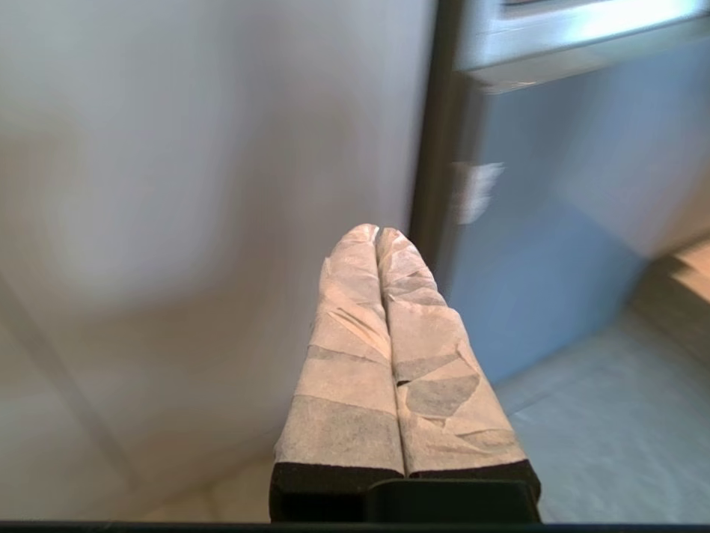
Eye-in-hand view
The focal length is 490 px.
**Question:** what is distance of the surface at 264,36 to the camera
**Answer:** It's about 46.9 centimetres away.

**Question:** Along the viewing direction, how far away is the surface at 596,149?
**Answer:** Around 73.4 centimetres.

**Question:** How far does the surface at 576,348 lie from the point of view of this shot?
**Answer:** Estimated at 127.9 centimetres.

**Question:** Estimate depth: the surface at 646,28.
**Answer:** Its depth is about 70.0 centimetres.

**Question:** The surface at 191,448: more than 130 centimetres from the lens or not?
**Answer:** No

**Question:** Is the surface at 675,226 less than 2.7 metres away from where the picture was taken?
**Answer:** Yes

